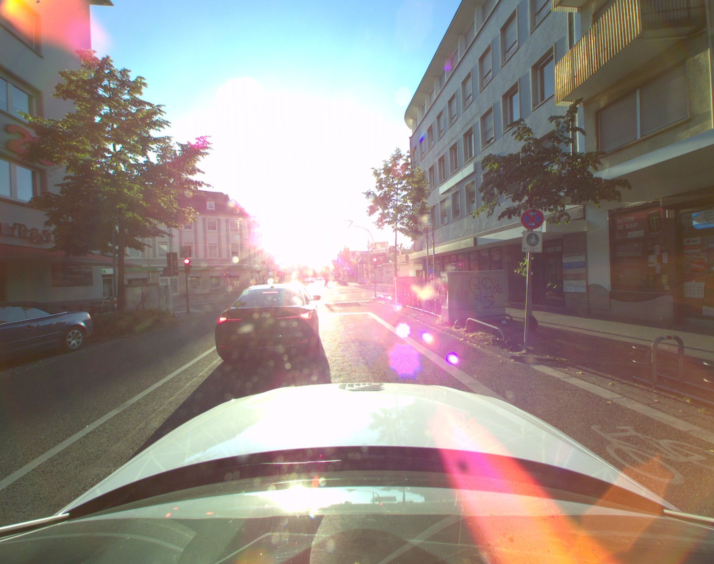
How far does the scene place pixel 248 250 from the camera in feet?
135

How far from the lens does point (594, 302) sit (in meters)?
9.19

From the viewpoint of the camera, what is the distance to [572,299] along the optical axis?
1001 cm

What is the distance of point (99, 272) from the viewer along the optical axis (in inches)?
543

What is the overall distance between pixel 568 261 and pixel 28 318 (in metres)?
15.3

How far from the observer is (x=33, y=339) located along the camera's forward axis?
6.06 m

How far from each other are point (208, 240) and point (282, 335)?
3977 centimetres

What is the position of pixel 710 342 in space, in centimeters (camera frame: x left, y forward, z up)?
(-679, 536, -115)

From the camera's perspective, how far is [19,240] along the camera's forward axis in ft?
33.4

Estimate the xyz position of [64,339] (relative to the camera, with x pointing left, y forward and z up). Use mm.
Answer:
(7148, 6838, -1379)

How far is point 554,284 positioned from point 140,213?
1695 cm

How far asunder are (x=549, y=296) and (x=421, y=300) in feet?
20.2

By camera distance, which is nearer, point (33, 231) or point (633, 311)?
point (633, 311)

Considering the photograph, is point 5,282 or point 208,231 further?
point 208,231

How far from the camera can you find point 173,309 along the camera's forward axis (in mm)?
12456

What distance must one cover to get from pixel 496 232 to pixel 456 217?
7221 millimetres

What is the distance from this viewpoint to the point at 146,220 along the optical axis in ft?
34.7

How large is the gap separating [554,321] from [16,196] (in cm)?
1910

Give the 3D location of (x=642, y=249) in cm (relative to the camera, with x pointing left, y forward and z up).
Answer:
(-799, 775, 91)

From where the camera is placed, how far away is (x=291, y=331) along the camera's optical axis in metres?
4.75

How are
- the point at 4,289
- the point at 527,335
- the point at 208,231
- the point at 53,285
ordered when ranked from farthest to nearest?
1. the point at 208,231
2. the point at 53,285
3. the point at 4,289
4. the point at 527,335

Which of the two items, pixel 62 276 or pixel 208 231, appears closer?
pixel 62 276

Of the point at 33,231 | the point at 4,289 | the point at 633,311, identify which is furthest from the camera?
the point at 33,231
